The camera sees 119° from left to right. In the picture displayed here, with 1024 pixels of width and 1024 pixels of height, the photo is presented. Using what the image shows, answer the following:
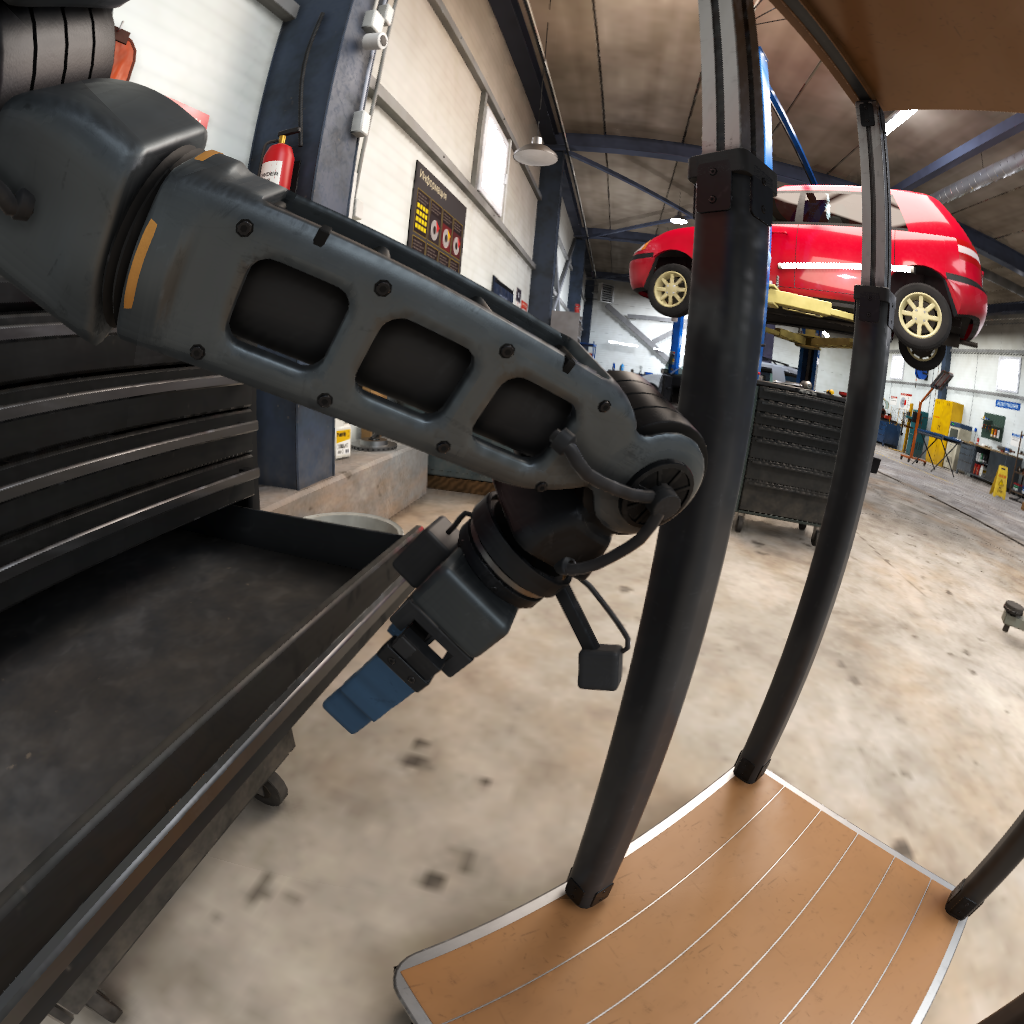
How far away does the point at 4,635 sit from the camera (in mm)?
305

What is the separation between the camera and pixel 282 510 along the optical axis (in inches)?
58.81

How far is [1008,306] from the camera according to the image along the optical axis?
6.905 meters

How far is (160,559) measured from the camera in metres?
0.531

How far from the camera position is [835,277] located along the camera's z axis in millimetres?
3116

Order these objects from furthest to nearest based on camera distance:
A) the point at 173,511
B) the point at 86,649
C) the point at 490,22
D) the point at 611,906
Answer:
the point at 490,22 > the point at 611,906 > the point at 173,511 > the point at 86,649

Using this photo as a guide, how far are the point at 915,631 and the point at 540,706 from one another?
1.684 meters

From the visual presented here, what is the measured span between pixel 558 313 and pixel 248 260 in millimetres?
7326

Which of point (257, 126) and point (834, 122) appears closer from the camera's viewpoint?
point (257, 126)

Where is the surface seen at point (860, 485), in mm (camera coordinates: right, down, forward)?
(489, -37, 574)

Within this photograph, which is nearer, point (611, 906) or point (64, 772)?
point (64, 772)

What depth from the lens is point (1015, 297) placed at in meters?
6.382

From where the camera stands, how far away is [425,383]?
0.592ft

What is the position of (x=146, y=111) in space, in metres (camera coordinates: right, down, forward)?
(-0.122, -0.134, 0.093)

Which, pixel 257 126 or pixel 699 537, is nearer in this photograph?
pixel 699 537

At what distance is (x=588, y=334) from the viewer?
1754.0 centimetres

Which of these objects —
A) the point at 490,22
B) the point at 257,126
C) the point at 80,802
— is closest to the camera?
the point at 80,802

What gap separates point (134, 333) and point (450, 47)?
4119mm

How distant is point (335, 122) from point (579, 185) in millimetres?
8937

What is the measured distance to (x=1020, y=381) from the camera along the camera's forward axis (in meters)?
6.914

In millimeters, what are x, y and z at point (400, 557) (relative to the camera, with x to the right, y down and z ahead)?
(-66, 27, 287)

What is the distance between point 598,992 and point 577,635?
20.87 inches

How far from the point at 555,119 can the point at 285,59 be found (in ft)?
20.246
